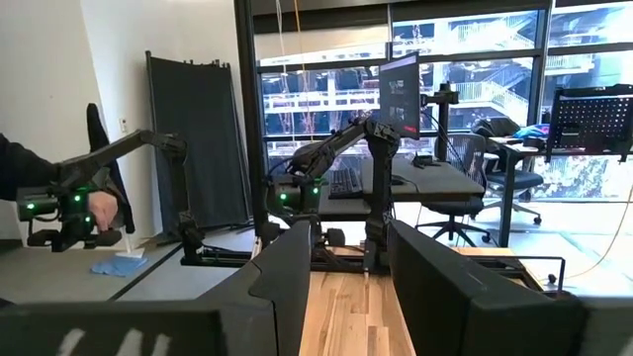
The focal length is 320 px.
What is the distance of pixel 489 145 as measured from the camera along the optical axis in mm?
3333

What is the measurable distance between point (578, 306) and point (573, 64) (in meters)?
4.844

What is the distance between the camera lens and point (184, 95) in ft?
11.149

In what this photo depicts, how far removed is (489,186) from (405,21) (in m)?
2.208

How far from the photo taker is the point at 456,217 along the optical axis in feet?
10.390

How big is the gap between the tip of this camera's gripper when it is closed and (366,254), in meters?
0.909

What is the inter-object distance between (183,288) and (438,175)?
84.91 inches

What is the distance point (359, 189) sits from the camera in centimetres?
147.7

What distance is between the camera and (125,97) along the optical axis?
3022 millimetres

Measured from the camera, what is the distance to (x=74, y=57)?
265.1 centimetres

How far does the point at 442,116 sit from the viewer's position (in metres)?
1.740

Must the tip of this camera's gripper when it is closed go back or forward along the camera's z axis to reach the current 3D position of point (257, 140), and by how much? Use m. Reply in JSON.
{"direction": "forward", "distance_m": 0.785}

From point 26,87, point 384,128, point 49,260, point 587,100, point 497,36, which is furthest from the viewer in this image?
point 497,36

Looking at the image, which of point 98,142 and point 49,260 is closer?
point 98,142

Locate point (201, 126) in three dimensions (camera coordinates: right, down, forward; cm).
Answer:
(-132.4, -57.8, 345.4)

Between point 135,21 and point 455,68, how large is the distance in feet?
11.722

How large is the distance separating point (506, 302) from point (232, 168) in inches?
144.72

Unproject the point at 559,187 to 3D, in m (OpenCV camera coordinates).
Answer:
(2.825, 0.094, 3.813)

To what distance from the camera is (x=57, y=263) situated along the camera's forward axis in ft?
9.864

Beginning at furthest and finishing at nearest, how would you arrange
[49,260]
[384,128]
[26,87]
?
[49,260] > [26,87] > [384,128]

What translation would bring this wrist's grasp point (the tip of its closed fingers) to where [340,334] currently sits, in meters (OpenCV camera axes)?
(0.027, 0.327, 0.603)

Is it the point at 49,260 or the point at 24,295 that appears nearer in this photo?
the point at 24,295

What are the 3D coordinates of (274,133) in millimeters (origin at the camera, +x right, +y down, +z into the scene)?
(-691, -652, 4494)

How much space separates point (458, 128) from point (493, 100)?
51.5cm

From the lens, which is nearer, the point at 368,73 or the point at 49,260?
the point at 49,260

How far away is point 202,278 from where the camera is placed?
2.705m

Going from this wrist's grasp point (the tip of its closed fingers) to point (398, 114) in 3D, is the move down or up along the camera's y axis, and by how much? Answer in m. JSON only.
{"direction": "up", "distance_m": 0.323}
